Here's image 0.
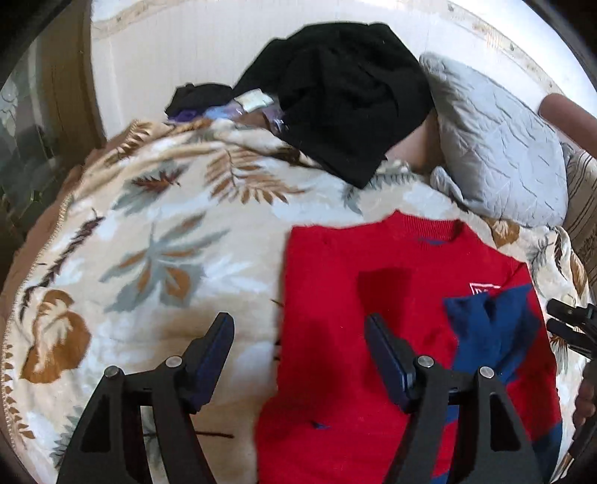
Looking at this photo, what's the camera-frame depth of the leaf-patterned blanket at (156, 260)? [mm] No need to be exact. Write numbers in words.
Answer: Two hundred nineteen millimetres
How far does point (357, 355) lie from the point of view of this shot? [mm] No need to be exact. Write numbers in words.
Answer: One hundred fifty-five millimetres
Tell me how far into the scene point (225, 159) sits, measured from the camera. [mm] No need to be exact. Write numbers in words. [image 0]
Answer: Three hundred thirty-three millimetres
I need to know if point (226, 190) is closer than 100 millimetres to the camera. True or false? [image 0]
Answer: False
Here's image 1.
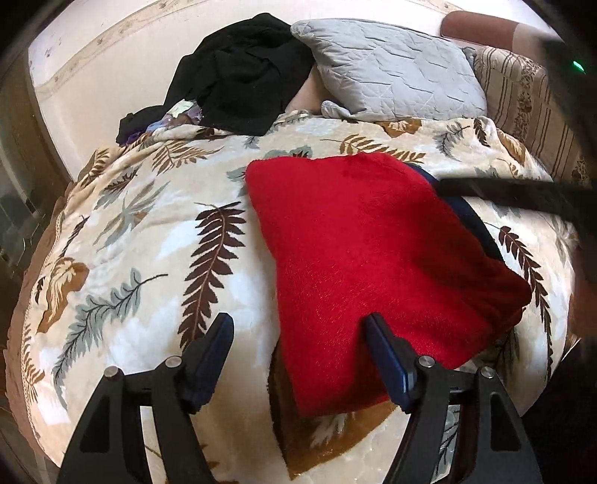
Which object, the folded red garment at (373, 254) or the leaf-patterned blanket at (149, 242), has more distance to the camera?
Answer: The leaf-patterned blanket
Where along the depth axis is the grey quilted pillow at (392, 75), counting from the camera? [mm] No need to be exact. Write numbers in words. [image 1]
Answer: Three hundred eighty-two millimetres
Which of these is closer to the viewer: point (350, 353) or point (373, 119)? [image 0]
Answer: Point (350, 353)
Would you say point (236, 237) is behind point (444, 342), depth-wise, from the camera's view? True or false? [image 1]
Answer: True
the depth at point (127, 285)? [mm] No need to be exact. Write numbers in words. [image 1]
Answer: Two hundred six millimetres
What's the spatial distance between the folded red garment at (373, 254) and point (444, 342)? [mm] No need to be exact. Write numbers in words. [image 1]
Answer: Seventy-five millimetres
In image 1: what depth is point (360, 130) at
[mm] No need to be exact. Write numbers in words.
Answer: Four hundred fifteen millimetres
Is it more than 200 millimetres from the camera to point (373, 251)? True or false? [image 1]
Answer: False
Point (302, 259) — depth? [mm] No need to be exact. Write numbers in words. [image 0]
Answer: Two hundred thirteen millimetres
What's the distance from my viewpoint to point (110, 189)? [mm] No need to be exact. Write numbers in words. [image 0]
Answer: Three hundred one millimetres
